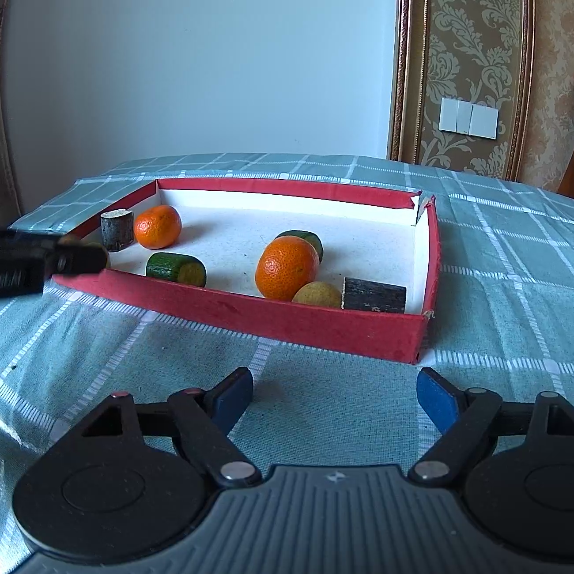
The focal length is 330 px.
Test: the mandarin at pixel [288, 264] width greater than 0.03 meters? -> yes
how far away is the mandarin at pixel [288, 264] from the camera in this shot
Use m. Number only. -> 0.196
How far apart, point to point, are the green cucumber chunk at pixel [178, 268] and the mandarin at pixel [288, 264] (m)? Number only. -> 0.075
Depth of the green cucumber chunk at pixel [178, 268] from the viewer (m)? Number only. -> 0.198
